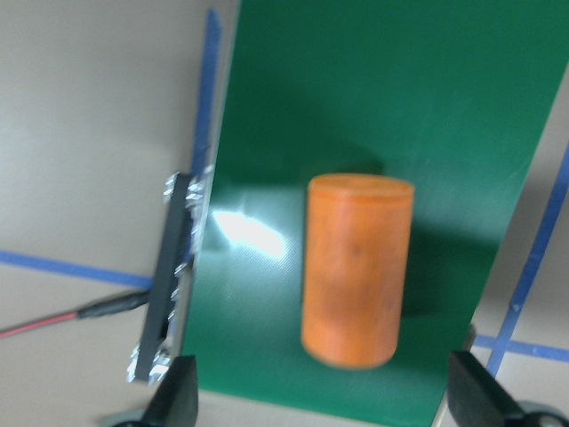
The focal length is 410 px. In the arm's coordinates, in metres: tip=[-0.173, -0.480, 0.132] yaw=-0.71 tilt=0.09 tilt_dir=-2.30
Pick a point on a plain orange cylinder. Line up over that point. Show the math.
Plain orange cylinder: at (357, 266)
Where the gripper would land: (313, 319)
Error right in the image ≈ 0.019 m
Error up in the image ≈ 0.029 m
Image right, in the arm's axes = (cos(yaw), sin(yaw)) = (cos(-0.71), sin(-0.71)) = (0.758, -0.652)
Image up, in the arm's axes = (-sin(yaw), cos(yaw)) = (0.652, 0.758)
Move = error right × image right + error up × image up = 0.019 × (0.758, -0.652) + 0.029 × (0.652, 0.758) = (0.033, 0.010) m
Target = tip + move = (-0.173, -0.480) + (0.033, 0.010) = (-0.140, -0.470) m
Distance to move = √(0.033² + 0.010²) = 0.034 m
Lined up before moving (within 0.02 m)? 0.034 ≥ 0.02, so no
